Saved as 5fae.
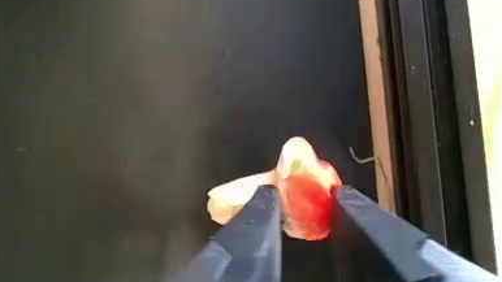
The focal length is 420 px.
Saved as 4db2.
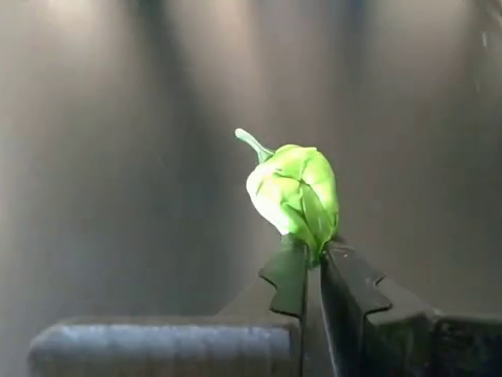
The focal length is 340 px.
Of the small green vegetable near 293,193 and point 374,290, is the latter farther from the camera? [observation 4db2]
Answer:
no
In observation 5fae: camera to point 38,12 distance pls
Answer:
5.2 in
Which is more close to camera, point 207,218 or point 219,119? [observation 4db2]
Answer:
point 207,218
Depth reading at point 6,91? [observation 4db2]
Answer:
10.4 in
